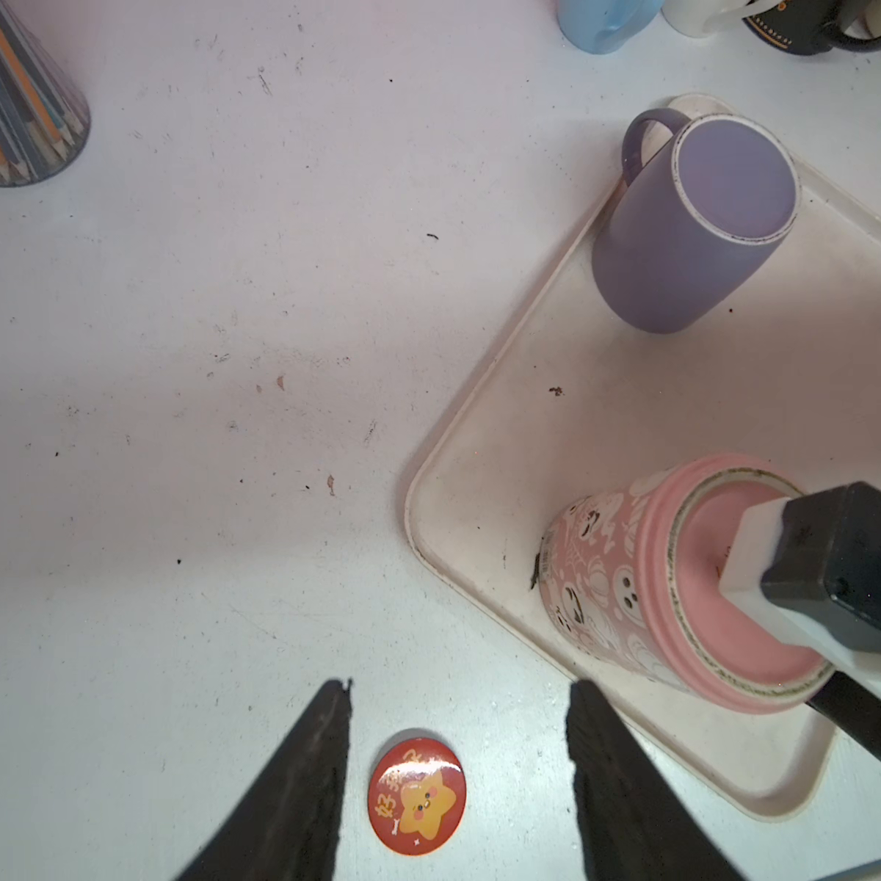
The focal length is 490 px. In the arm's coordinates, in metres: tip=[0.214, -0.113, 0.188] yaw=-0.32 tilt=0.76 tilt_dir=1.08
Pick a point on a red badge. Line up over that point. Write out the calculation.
Red badge: at (415, 797)
Spot straight below the gripper: (400, 633)
Gap right in the picture: about 0.009 m
Gap up in the picture: about -0.071 m
Picture right, in the arm's axes = (cos(yaw), sin(yaw)) = (cos(-0.32), sin(-0.32)) = (0.949, -0.315)
Picture up, in the arm's axes = (-sin(yaw), cos(yaw)) = (0.315, 0.949)
Move = gap right * picture right + gap up * picture up = 0.009 * (0.949, -0.315) + (-0.071) * (0.315, 0.949) = (-0.014, -0.070) m
New position = tip + move = (0.214, -0.113) + (-0.014, -0.070) = (0.200, -0.183) m
Distance to move = sqrt((-0.014)^2 + (-0.070)^2) = 0.071 m
Lined up to begin with (within 0.02 m)? 0.071 >= 0.02, so no
